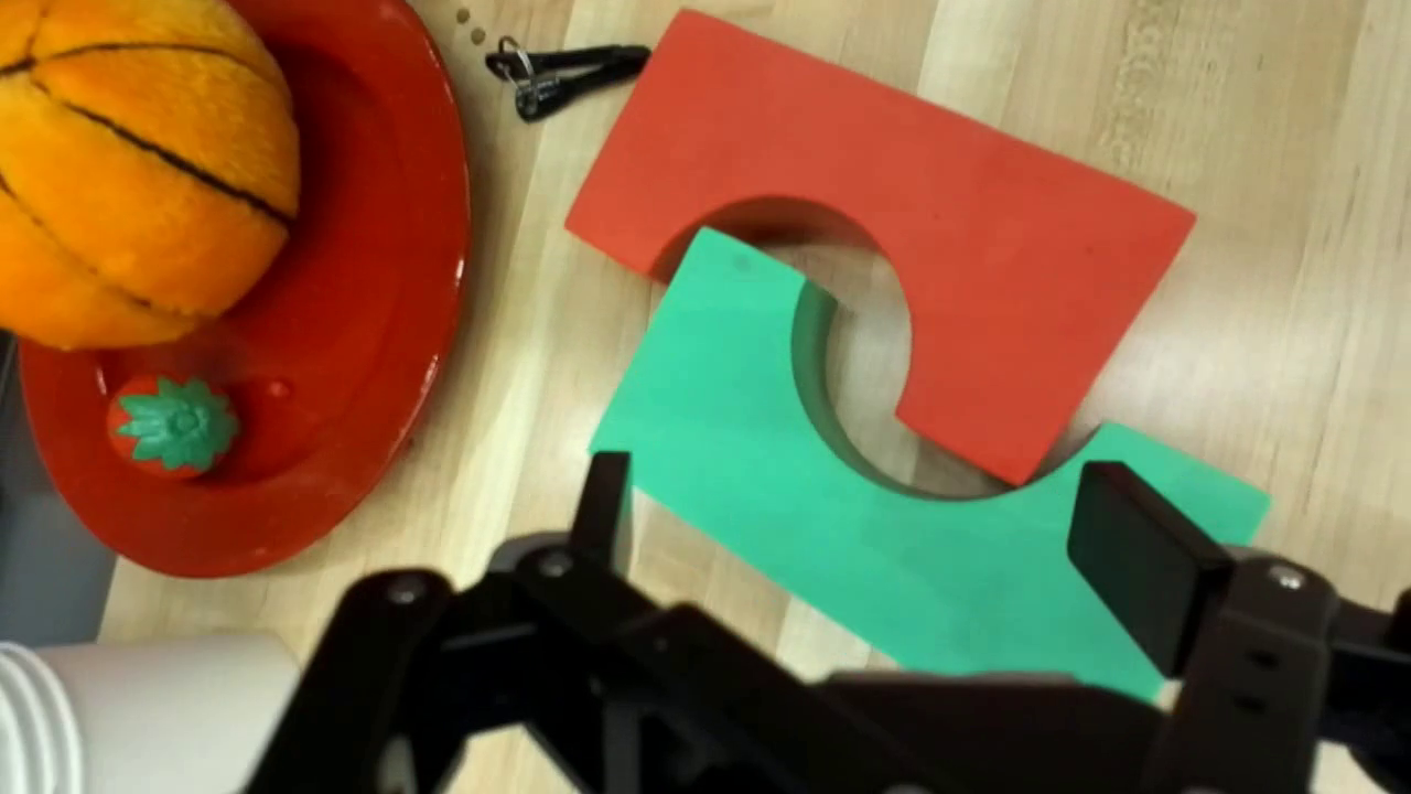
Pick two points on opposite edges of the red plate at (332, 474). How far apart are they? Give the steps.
Physical size: about 24.4 cm
Opposite edges: (113, 549), (431, 44)
Size in the image = sqrt((431 - 113)^2 + (549 - 44)^2) = 597 px
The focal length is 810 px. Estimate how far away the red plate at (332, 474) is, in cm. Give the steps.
Distance = focal length * physical size / size in the image = 810 * 24.4 / 597 = 33.1 cm
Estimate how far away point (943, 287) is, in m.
0.20
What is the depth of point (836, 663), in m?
0.24
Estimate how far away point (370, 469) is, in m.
0.29
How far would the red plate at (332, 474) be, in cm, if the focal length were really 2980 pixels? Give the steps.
Distance = focal length * physical size / size in the image = 2980 * 24.4 / 597 = 121.8 cm
